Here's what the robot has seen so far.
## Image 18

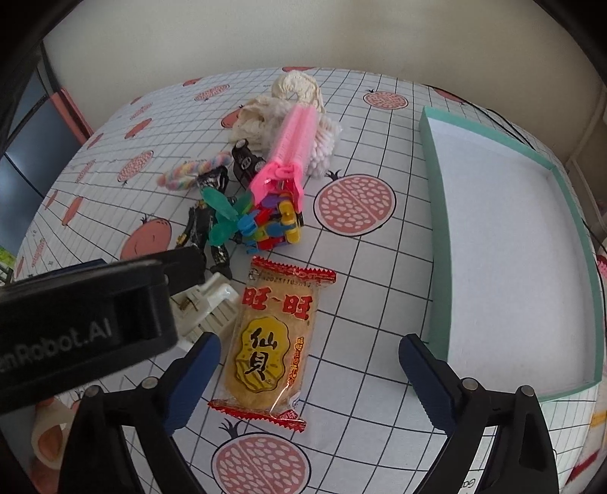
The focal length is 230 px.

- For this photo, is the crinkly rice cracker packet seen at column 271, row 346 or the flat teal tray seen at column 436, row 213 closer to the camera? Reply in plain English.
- The crinkly rice cracker packet, it seems.
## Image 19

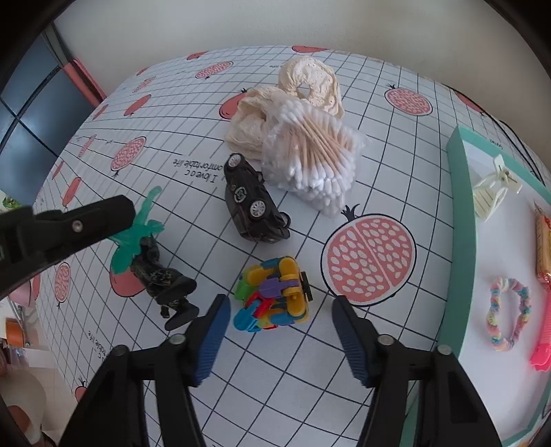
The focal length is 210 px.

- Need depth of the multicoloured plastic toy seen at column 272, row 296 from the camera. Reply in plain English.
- About 3.9 inches.
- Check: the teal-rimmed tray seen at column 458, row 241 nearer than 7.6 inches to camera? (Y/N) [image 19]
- Y
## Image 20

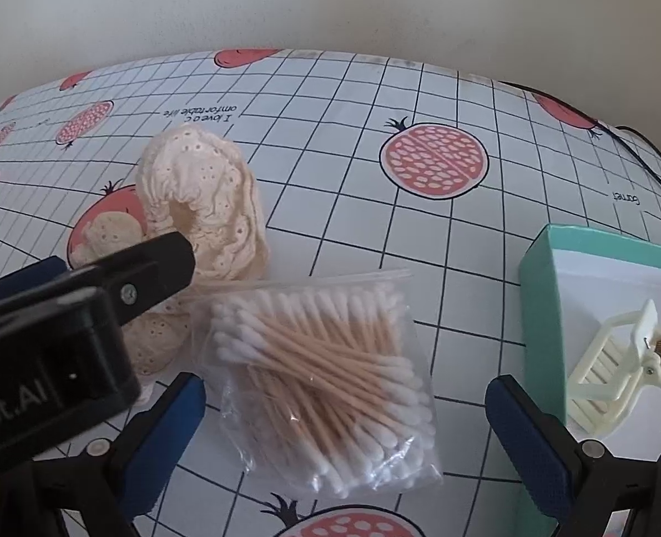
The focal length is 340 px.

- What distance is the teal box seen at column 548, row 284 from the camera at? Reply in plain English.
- That's 4.4 inches.
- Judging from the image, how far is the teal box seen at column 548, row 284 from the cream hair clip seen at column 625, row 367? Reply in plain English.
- ~1.8 inches
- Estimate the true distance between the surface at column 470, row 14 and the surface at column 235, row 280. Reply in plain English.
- Straight line: 12.5 inches.
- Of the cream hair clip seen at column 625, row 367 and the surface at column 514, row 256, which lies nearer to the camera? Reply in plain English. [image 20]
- The cream hair clip seen at column 625, row 367 is closest.
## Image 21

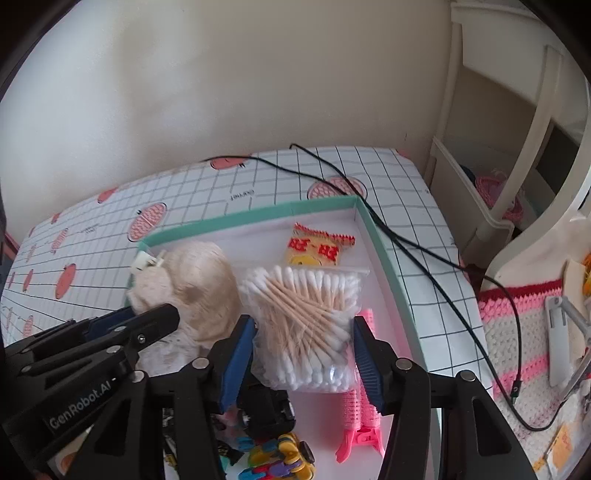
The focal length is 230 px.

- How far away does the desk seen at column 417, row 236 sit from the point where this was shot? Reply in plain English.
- Close to 8.3 inches.
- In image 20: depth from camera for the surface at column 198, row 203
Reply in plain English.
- It's 5.1 inches away.
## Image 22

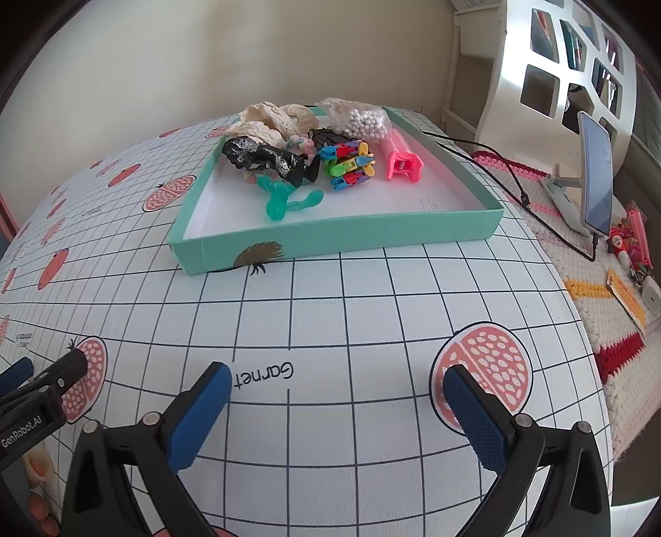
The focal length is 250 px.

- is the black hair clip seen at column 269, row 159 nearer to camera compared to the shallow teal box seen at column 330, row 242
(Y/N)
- N
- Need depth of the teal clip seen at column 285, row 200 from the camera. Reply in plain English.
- 7.0 inches.
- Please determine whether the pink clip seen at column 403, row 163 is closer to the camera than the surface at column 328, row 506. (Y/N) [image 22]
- N
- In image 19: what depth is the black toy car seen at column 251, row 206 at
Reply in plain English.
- Estimated at 4.8 inches.
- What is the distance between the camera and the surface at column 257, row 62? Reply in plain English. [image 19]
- 10.0 inches, roughly.
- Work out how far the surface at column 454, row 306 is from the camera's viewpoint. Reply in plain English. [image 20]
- Roughly 5.5 inches from the viewpoint.
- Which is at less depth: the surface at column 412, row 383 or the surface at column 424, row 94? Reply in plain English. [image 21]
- The surface at column 412, row 383 is closer.
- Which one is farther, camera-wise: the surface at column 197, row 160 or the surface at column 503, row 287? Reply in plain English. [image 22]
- The surface at column 197, row 160 sits farther back.
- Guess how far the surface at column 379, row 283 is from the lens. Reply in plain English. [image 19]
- About 5.0 inches.
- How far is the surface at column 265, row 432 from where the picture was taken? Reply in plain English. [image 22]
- Around 3.9 inches.
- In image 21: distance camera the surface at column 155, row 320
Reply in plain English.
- I'd estimate 4.1 inches.
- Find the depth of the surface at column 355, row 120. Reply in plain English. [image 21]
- 12.8 inches, roughly.
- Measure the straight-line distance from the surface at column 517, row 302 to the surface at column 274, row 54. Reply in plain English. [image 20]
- Around 10.9 inches, point to point.
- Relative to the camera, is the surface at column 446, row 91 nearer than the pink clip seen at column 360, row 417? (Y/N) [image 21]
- N
